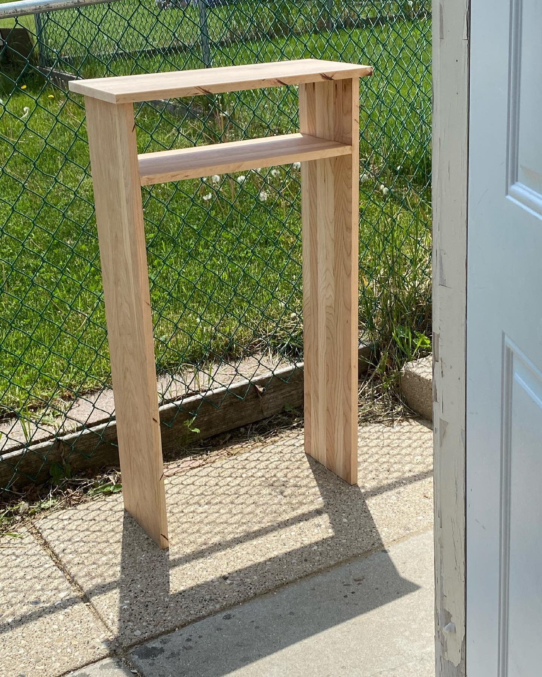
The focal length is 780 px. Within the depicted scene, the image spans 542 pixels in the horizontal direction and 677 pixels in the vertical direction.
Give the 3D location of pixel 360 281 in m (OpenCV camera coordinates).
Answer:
(0.42, -0.27, 3.69)

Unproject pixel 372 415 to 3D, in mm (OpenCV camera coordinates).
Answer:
(445, 335, 3430)

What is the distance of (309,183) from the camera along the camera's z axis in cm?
282

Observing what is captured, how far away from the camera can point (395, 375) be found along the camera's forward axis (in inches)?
137

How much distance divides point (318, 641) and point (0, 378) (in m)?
1.85

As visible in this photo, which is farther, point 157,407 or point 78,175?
point 78,175

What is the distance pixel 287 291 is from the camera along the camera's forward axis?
3.94 m

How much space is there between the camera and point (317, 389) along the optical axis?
9.91ft

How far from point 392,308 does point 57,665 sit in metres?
2.12

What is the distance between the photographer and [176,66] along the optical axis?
3.71m

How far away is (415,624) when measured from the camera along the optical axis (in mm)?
2289

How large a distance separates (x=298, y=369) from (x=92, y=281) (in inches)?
55.0

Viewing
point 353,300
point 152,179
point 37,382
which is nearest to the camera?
point 152,179

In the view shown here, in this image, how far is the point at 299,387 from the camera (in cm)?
345

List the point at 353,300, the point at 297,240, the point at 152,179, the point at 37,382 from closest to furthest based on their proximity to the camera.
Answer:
1. the point at 152,179
2. the point at 353,300
3. the point at 37,382
4. the point at 297,240

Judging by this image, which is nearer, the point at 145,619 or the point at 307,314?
the point at 145,619

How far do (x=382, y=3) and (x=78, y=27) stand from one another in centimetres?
685

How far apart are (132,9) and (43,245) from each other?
6263 mm

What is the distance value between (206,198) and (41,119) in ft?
9.17

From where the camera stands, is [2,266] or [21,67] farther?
[21,67]

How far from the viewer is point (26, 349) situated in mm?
3188

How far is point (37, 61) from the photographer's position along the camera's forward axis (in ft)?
26.1

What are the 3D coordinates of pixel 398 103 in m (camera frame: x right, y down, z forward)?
(1.03, -1.90, 6.34)
